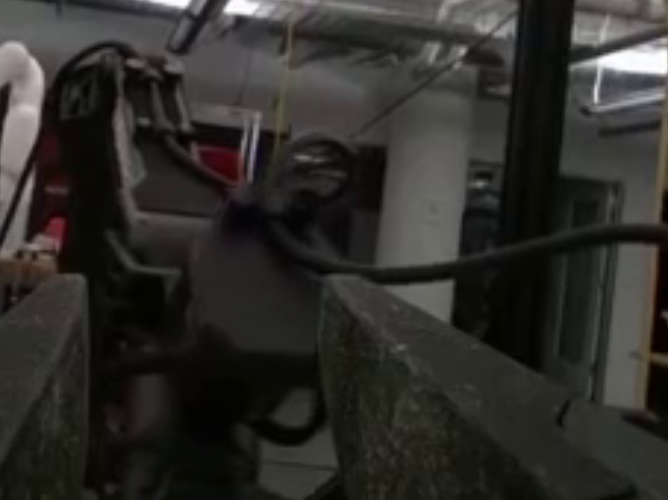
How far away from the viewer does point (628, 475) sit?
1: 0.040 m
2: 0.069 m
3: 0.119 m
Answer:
2
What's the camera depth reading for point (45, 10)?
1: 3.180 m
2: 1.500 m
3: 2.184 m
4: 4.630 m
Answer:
4
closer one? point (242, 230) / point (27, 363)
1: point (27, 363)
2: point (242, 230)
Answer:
1
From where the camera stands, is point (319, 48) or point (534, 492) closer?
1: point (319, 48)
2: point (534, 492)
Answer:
2
